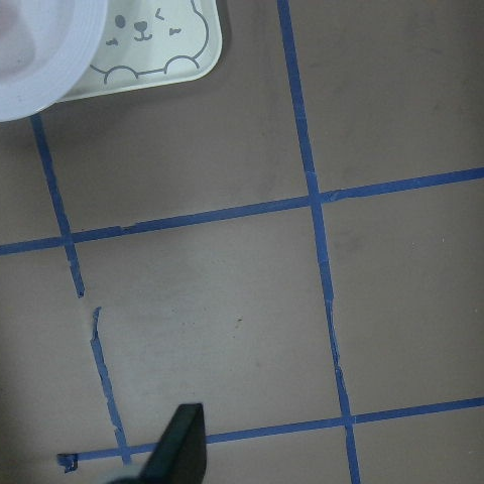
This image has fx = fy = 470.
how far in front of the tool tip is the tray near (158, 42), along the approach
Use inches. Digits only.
11.0
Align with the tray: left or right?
left
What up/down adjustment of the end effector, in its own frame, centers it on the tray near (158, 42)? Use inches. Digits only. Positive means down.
-8.1
